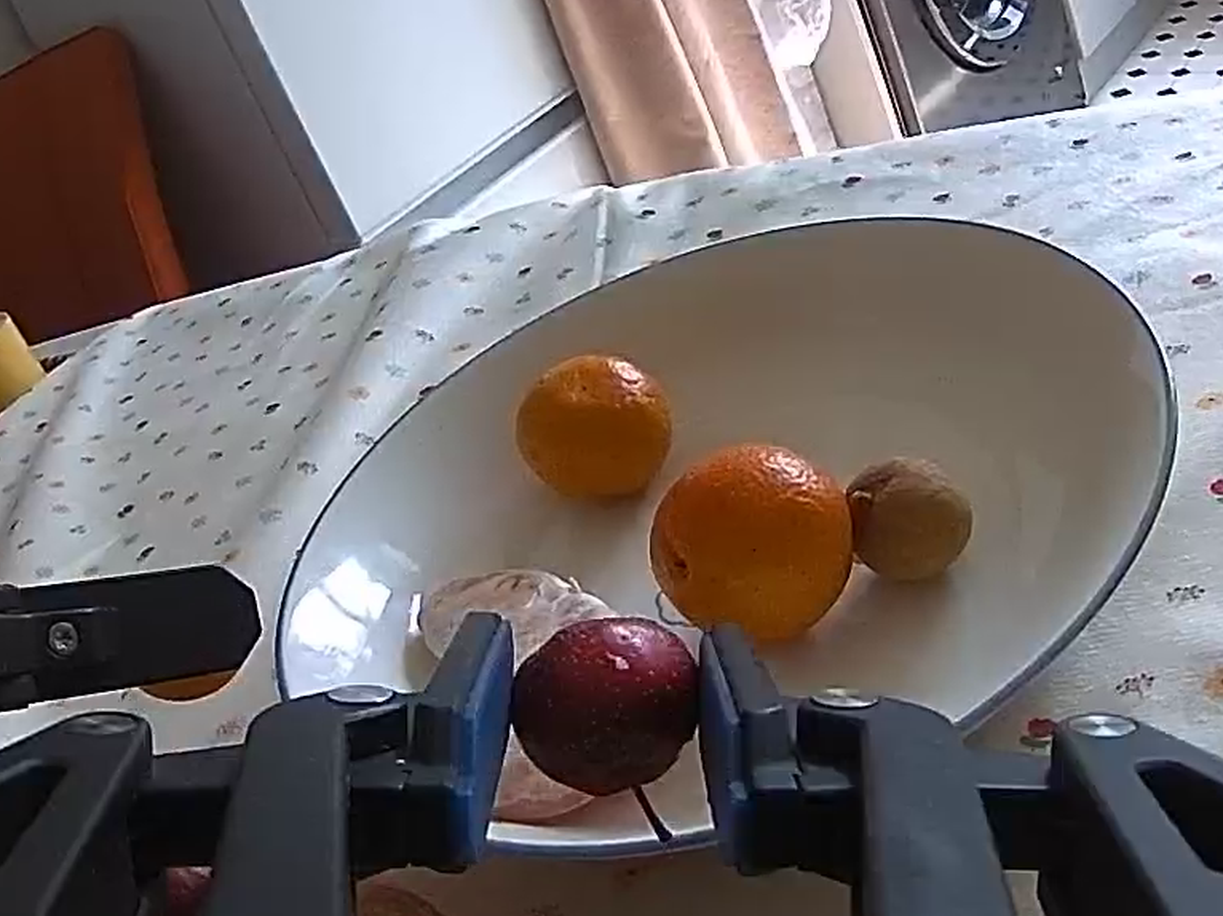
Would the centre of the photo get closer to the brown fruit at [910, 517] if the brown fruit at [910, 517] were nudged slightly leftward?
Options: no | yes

yes

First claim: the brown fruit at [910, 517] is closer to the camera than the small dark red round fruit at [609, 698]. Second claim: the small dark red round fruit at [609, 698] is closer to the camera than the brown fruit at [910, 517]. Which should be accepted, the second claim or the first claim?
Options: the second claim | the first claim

the second claim

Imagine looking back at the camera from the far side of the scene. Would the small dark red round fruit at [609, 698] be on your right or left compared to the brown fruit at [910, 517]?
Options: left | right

right

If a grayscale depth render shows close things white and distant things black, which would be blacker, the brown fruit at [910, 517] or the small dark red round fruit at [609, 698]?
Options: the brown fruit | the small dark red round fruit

the brown fruit

